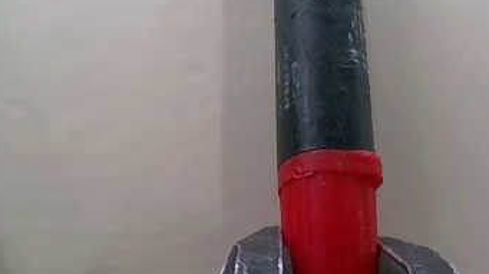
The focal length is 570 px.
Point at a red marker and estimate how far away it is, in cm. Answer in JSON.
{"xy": [330, 177], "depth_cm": 8.9}
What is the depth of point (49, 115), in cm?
10.8
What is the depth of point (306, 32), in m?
0.098
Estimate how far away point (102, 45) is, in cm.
11.6
